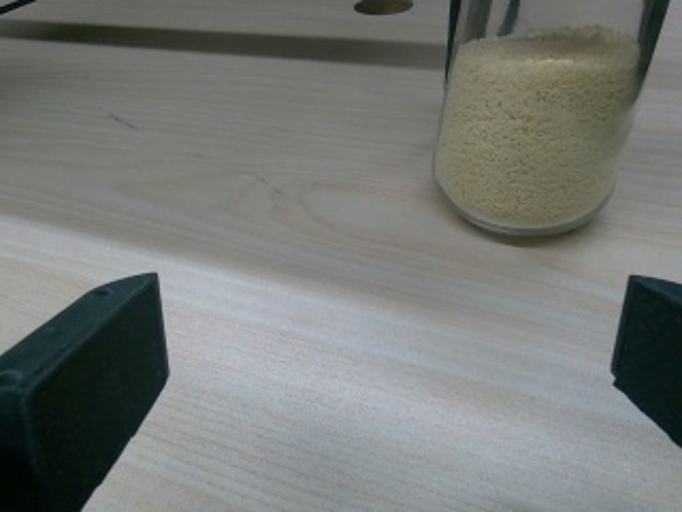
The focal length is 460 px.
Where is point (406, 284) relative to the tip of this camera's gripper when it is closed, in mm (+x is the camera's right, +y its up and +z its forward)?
(19, -4, 90)

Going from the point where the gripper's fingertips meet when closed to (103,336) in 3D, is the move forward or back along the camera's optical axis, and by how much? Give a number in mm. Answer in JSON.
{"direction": "back", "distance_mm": 44}

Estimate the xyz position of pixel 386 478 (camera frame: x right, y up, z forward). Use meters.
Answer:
(0.014, -0.069, 0.142)

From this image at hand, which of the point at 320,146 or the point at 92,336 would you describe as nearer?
the point at 92,336

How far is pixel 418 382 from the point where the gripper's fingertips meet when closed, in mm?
69

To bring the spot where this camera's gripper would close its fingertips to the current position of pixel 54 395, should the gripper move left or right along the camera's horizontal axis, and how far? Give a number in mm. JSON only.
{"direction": "left", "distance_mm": 46}

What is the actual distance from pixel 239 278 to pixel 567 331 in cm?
14.0

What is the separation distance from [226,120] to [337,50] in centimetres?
14.9

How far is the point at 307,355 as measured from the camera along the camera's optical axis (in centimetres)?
17.9

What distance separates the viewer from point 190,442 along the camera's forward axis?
0.508 feet

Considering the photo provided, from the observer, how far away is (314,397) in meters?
0.164

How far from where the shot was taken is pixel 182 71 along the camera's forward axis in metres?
0.407

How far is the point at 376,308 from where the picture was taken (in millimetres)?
194

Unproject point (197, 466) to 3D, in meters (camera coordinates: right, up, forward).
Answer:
(-0.047, -0.068, 0.149)

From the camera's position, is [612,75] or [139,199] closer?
[612,75]

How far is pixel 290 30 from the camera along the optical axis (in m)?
0.468

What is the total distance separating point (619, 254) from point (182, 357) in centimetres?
19.4

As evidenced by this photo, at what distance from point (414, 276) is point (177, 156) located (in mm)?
180

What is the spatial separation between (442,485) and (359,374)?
0.047 metres

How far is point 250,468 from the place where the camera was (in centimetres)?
14.8

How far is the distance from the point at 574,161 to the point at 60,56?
1.585 ft

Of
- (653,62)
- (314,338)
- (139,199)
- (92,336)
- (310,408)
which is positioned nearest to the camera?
(92,336)

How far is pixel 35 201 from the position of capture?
269 mm

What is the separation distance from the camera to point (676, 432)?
0.255 feet

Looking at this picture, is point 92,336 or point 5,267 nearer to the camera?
point 92,336

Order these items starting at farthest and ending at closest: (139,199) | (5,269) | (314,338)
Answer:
1. (139,199)
2. (5,269)
3. (314,338)

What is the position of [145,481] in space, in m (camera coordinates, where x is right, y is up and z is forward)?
(-0.062, -0.072, 0.146)
